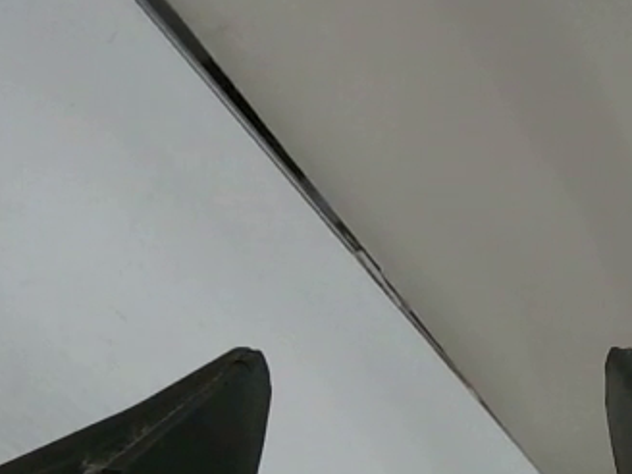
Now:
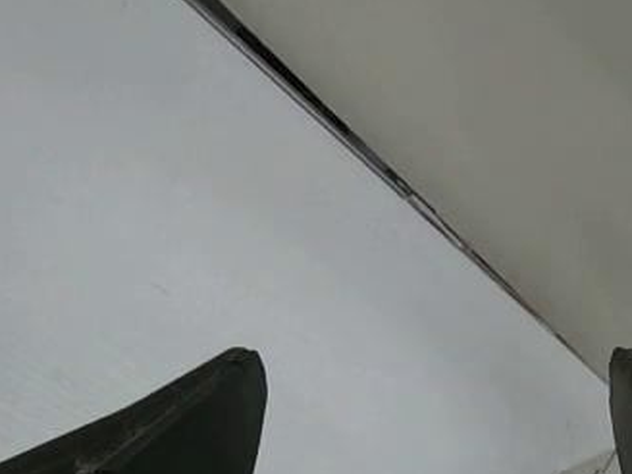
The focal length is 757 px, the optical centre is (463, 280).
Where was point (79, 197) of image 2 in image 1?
[54, 217]
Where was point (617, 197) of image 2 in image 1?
[552, 274]
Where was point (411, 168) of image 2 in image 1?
[361, 224]
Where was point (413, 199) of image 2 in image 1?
[360, 254]
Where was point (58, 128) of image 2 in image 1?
[41, 148]
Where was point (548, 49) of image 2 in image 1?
[505, 131]
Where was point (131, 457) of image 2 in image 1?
on the gripper
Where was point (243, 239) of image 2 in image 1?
[202, 275]
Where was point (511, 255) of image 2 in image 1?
[446, 317]
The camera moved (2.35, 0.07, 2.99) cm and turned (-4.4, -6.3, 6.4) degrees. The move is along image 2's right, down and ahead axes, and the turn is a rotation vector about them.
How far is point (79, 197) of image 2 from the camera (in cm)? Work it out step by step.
Match in image 1: (54, 217)
Lens distortion: small
Without the rotation = (54, 217) rotated by (4.4, 6.3, -6.4) degrees = (146, 202)
Disparity in x = 146 - 79 = 67 px
Pixels from centre = 146 - 463 = -317 px
Depth = (focal length × move right - pixels from centre × move ahead) / disparity = (757 × 2.35 - (-317) × 2.99) / 67 = (1778.95 - (-947.83)) / 67 = 2726.78 / 67 = 40.7 cm
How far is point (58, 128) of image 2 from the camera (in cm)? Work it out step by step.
Match in image 1: (41, 148)
Lens distortion: small
Without the rotation = (41, 148) rotated by (4.4, 6.3, -6.4) degrees = (125, 138)
Disparity in x = 125 - 58 = 67 px
Pixels from centre = 125 - 463 = -338 px
Depth = (focal length × move right - pixels from centre × move ahead) / disparity = (757 × 2.35 - (-338) × 2.99) / 67 = (1778.95 - (-1010.62)) / 67 = 2789.57 / 67 = 41.6 cm
